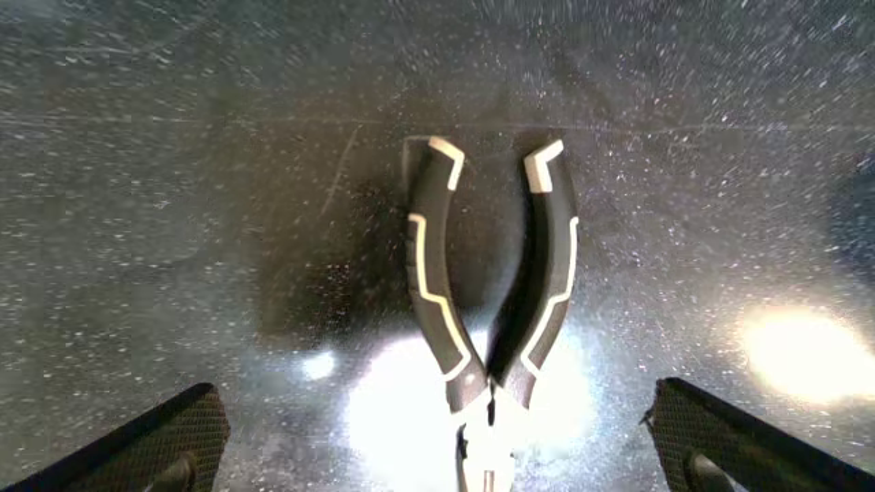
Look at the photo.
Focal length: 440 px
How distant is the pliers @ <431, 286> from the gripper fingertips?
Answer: I'd put it at 5.4cm.
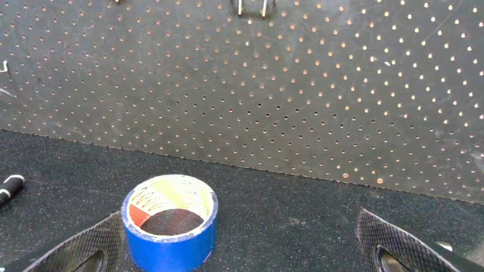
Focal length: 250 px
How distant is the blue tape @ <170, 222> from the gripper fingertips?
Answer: I'd put it at 21.1cm.
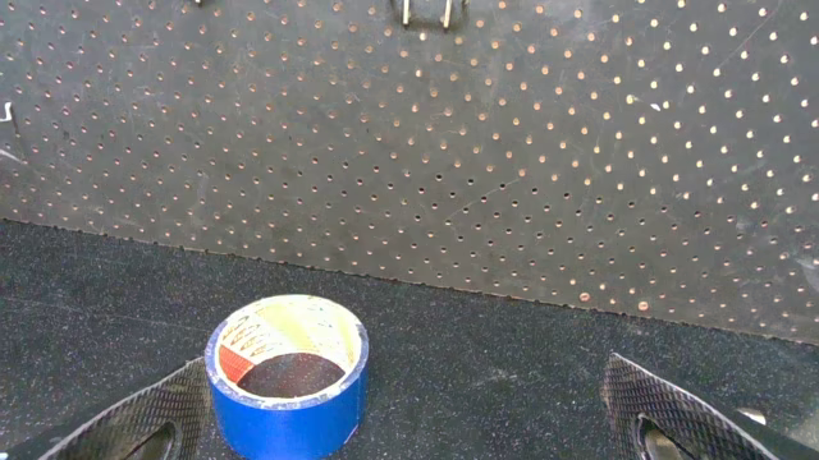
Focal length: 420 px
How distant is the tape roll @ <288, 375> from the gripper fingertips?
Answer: I'd put it at 21.1cm.
